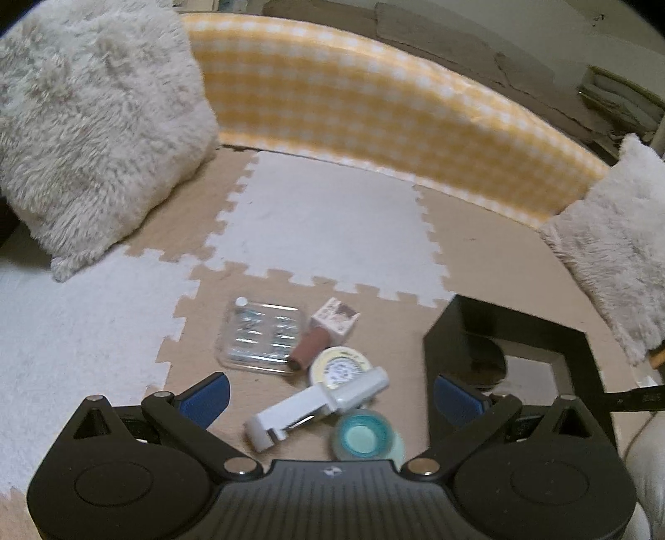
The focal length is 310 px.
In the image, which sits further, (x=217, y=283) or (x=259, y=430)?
(x=217, y=283)

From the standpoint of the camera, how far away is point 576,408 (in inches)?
2.83

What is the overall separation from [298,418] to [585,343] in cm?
32.5

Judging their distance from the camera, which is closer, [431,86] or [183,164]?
[183,164]

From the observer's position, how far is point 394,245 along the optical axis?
0.391 m

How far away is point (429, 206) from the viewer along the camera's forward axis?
0.485 meters

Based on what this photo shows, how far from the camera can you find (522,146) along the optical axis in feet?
1.364

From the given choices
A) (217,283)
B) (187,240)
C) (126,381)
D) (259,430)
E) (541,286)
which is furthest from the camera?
(541,286)

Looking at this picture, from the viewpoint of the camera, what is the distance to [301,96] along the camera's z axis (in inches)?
15.88

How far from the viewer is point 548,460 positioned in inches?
2.04

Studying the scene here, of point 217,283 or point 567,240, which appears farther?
point 567,240

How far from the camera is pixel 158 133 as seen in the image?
10.61 inches

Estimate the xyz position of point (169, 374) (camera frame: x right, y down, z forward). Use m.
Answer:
(-0.131, 0.057, 0.222)

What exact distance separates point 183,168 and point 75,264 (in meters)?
0.183

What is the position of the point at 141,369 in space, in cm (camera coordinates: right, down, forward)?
(-15.6, 5.5, 21.6)

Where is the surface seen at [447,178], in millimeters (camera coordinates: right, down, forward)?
(216, -234, 520)

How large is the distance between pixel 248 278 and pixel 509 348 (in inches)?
11.39

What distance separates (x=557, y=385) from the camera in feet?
0.963

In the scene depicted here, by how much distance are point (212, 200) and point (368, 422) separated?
1.076 feet

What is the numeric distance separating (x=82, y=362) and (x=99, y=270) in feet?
0.357

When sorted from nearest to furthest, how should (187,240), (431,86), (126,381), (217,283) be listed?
(126,381)
(217,283)
(187,240)
(431,86)

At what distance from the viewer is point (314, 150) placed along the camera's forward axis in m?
0.497

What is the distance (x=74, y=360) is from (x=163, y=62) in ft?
1.127
